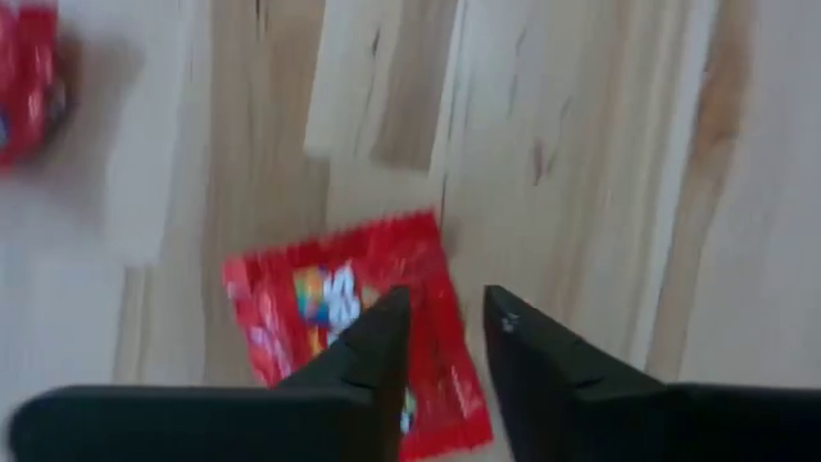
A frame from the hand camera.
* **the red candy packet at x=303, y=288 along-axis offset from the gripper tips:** 1.0 inches
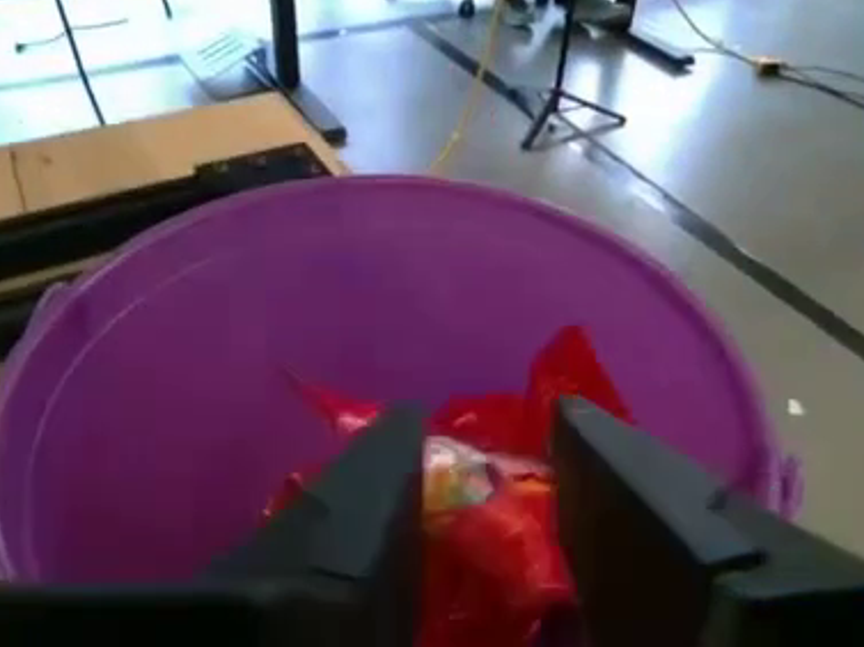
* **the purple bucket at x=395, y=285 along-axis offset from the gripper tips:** 3.5 inches
